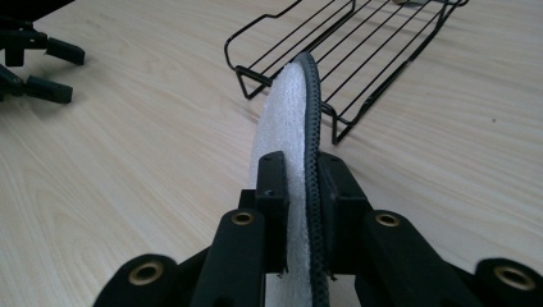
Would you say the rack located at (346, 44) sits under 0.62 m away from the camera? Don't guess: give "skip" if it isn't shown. yes
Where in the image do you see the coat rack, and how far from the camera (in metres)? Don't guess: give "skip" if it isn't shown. skip
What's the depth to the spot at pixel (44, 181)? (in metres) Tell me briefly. Depth: 0.266 m.
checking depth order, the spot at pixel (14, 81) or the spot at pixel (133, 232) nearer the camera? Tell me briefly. The spot at pixel (133, 232), it seems.
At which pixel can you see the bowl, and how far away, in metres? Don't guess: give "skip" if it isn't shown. skip
